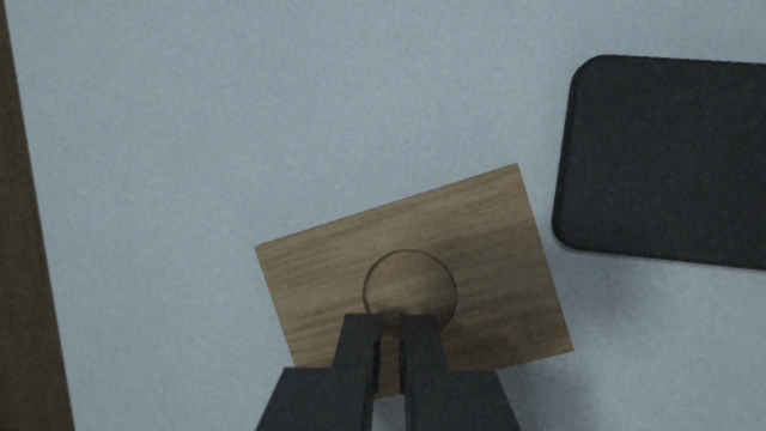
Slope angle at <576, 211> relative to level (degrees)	0
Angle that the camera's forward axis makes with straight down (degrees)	9
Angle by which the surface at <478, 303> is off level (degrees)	0
